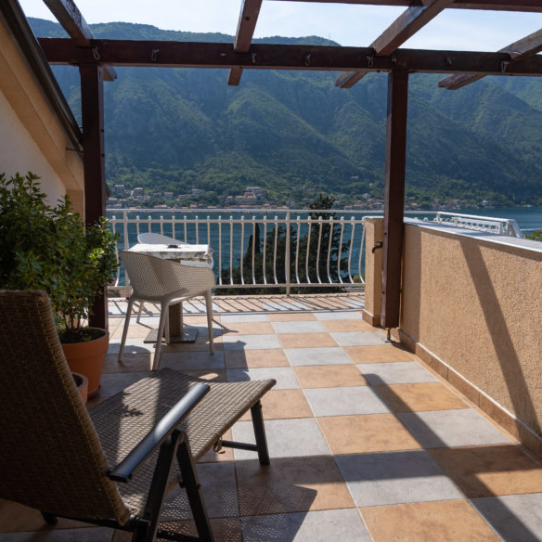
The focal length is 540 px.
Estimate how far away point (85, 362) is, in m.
3.021
